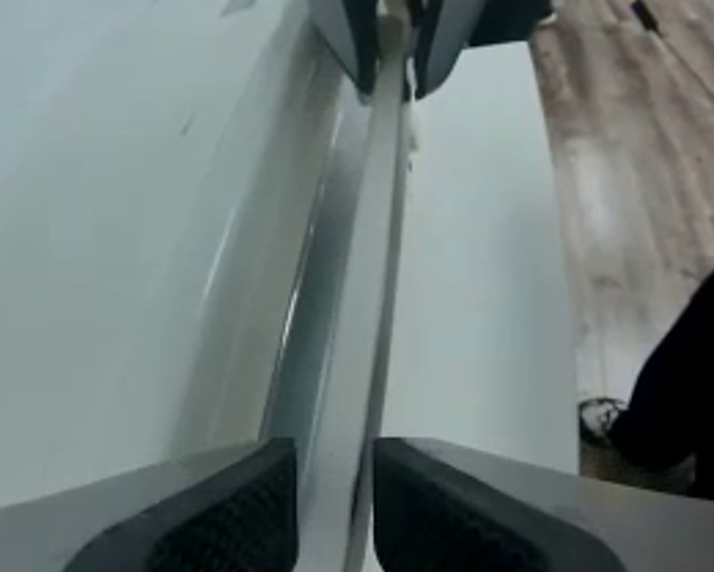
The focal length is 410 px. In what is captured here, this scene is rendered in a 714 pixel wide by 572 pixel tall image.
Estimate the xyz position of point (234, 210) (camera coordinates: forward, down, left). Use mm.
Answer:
(133, -25, 40)

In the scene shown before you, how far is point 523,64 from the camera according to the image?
502 millimetres

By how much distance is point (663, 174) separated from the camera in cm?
114.4

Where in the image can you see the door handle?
(355, 259)

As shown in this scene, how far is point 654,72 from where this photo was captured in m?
1.32

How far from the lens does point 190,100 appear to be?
6.94 inches

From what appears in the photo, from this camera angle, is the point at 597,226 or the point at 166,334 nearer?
the point at 166,334

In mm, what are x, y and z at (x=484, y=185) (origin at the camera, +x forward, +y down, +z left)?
(433, -106, -138)

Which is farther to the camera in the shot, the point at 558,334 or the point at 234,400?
the point at 558,334

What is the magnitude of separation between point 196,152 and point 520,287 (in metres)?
0.31

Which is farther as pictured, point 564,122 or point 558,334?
point 564,122

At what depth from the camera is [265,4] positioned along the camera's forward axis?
0.21m

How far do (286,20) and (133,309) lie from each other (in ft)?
0.54

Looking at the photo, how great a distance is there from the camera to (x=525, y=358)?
0.34 meters

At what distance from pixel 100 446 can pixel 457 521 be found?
113mm

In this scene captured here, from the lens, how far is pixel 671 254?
1.04 metres

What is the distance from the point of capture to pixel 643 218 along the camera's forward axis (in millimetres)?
1110

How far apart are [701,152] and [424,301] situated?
1378 mm
